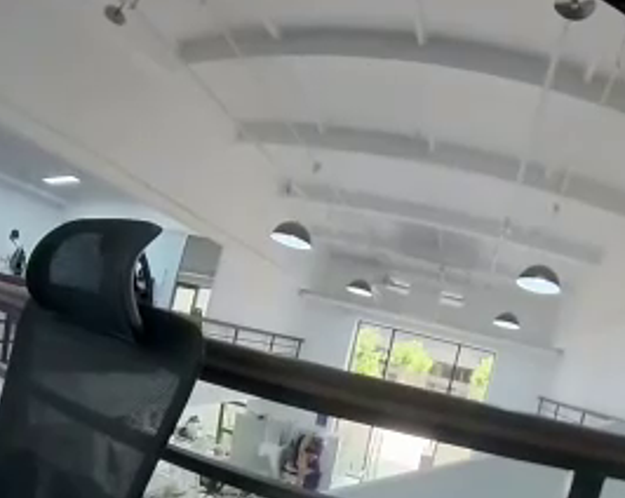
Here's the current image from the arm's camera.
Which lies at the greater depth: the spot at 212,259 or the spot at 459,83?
the spot at 212,259
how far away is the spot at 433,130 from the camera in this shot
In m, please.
4.24 m
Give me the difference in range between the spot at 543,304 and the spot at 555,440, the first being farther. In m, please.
4.44 m
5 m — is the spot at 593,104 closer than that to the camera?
yes
